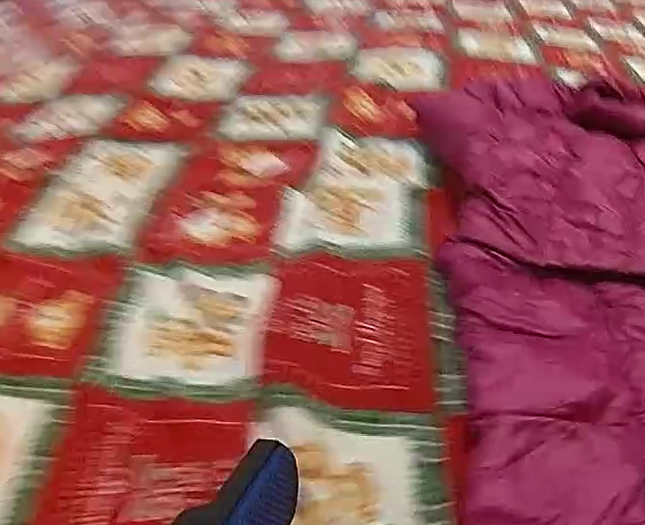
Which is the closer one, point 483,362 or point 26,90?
point 483,362

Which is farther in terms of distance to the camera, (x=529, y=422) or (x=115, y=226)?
(x=115, y=226)

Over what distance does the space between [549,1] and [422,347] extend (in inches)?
30.42

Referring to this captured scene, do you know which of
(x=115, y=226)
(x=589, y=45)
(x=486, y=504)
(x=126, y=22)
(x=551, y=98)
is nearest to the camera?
(x=486, y=504)

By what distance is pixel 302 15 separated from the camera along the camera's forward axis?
27.65 inches

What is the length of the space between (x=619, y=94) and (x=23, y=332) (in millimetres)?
411

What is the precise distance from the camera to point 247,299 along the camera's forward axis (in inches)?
11.58

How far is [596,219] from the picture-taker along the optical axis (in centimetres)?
28.8

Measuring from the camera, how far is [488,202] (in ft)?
0.989

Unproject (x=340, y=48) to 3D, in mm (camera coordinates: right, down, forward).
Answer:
(9, -216, 590)

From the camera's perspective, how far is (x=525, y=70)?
1.739ft

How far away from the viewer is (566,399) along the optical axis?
213mm

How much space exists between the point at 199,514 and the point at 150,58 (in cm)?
57.8

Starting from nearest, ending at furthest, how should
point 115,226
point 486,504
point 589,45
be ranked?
point 486,504
point 115,226
point 589,45

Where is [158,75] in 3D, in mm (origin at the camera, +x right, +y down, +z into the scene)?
(-167, -174, 550)

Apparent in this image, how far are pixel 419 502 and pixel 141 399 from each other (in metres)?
0.122

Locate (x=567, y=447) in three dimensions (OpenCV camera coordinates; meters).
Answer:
(0.086, 0.068, 0.198)

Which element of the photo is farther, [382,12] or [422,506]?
[382,12]

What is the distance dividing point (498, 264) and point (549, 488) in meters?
0.114

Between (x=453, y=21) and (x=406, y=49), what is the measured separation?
0.135 meters

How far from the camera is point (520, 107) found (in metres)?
0.400

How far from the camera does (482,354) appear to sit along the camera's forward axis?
23.3 centimetres

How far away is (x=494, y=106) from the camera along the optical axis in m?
0.393
